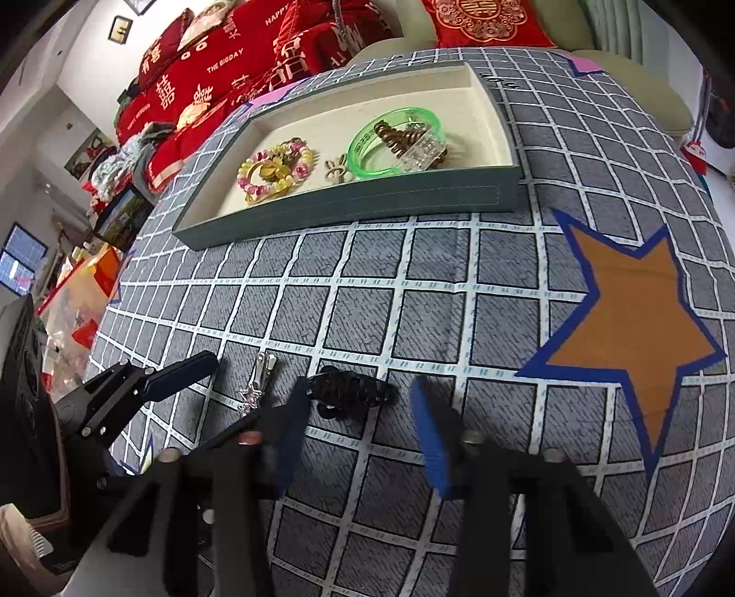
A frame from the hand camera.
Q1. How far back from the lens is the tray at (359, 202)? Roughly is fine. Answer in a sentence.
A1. Measured from the camera, the tray at (359, 202) is 16 cm away.

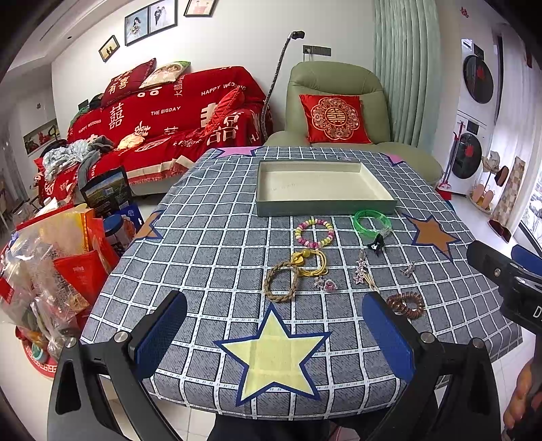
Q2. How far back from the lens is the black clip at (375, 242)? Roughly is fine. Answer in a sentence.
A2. Measured from the camera, the black clip at (375, 242) is 31 cm away.

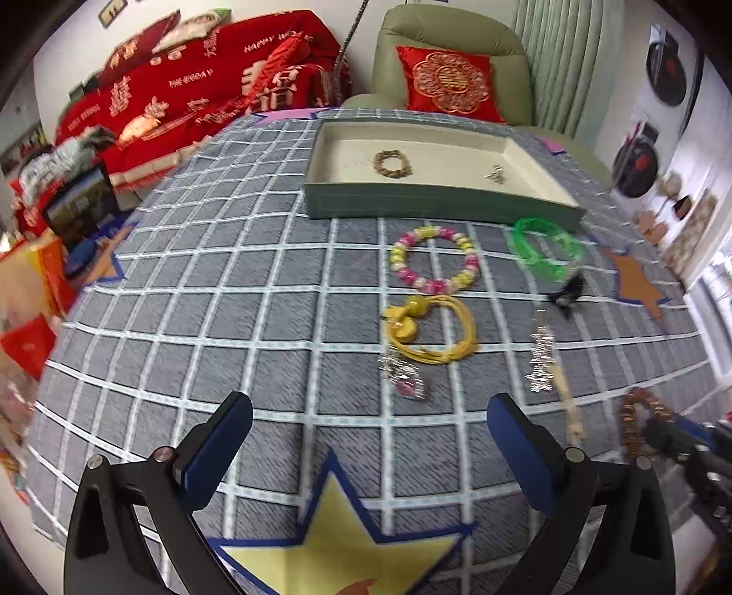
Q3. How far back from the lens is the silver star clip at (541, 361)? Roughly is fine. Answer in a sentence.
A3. Measured from the camera, the silver star clip at (541, 361) is 15 cm away.

